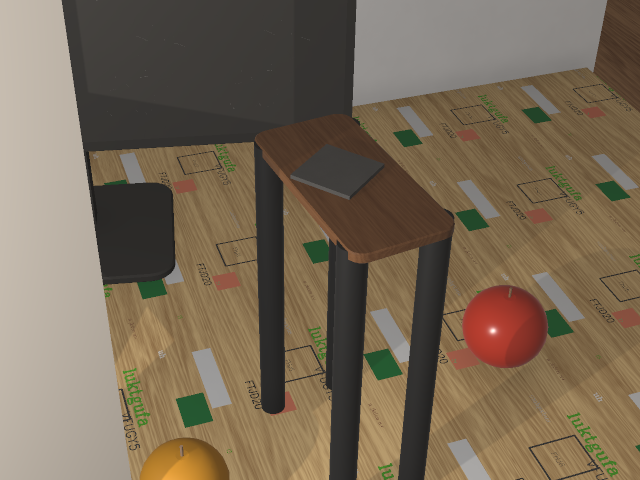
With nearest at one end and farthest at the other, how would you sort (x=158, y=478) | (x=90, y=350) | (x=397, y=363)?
(x=90, y=350), (x=158, y=478), (x=397, y=363)

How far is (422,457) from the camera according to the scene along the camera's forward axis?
82.0 centimetres

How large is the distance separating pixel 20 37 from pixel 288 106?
1.761 feet

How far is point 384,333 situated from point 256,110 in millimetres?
258

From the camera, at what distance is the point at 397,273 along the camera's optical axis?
1.07m

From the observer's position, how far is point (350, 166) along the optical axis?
72.8 cm

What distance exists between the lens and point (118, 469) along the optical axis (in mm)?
738

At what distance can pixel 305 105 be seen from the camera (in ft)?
3.44

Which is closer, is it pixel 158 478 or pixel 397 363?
pixel 158 478

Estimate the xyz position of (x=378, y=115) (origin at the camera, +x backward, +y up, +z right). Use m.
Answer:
(-1.329, 0.159, 0.075)

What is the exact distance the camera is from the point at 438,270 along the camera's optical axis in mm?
703

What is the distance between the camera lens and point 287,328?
3.299 feet

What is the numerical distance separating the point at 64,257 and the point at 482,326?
0.44 m

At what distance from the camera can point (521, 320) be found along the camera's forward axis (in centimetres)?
92.2

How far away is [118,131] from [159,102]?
53mm

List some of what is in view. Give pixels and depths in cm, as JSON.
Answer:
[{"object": "tile", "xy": [337, 171], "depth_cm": 72.2}]

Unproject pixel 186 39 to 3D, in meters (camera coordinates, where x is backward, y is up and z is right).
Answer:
(-0.988, 0.191, -0.127)
